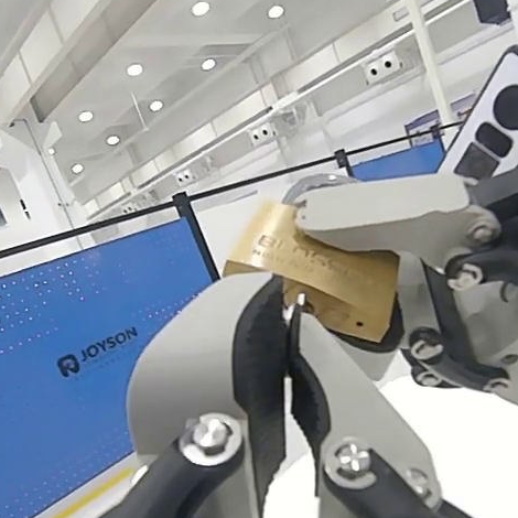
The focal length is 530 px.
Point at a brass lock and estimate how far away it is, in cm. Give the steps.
Position in the image: (321, 274)
Opposite edges: (242, 232), (393, 308)
Apparent span = √((393 − 242)² + (308 − 232)²) = 169 px
True span ≈ 4.6 cm
Distance = focal length × true span / apparent span = 530 × 4.6 / 169 = 14.4 cm
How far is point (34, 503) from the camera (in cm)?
202.0
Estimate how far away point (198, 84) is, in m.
6.83
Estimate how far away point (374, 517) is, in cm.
8.0
